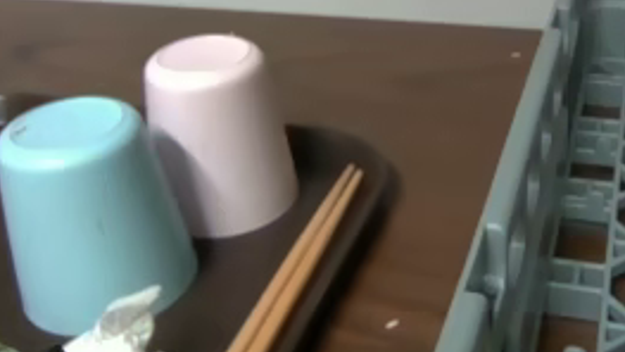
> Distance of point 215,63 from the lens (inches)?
15.1 in
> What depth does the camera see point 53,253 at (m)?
0.345 m
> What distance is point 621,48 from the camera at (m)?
0.459 m
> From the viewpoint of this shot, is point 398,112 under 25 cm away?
No
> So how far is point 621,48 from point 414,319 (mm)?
237 mm
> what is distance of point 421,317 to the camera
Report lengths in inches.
13.5 in
